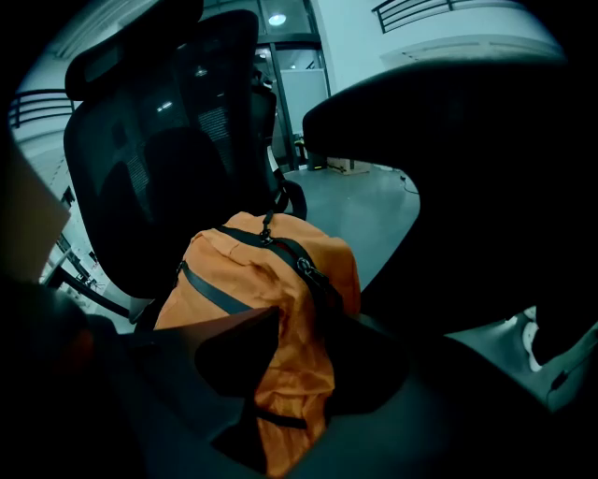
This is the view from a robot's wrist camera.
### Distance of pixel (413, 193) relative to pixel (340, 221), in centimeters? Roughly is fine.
108 cm

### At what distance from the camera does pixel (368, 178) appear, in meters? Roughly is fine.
1.88 m

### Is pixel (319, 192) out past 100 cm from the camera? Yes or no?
Yes

